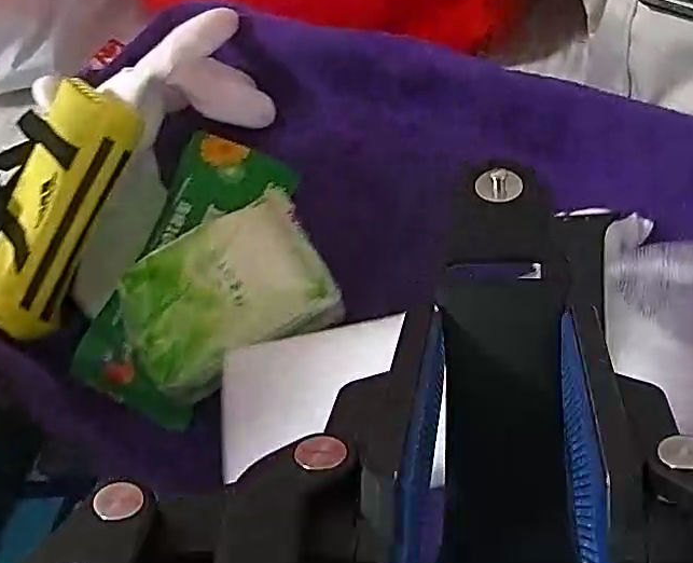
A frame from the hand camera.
front-most of the towel near (434, 113), the spot at pixel (668, 152):
spot at pixel (668, 152)
farther from camera (the spot at pixel (411, 189) vs the spot at pixel (357, 493)):
spot at pixel (411, 189)
line length the spot at pixel (357, 493) to the towel near (434, 113) (cm):
22.2
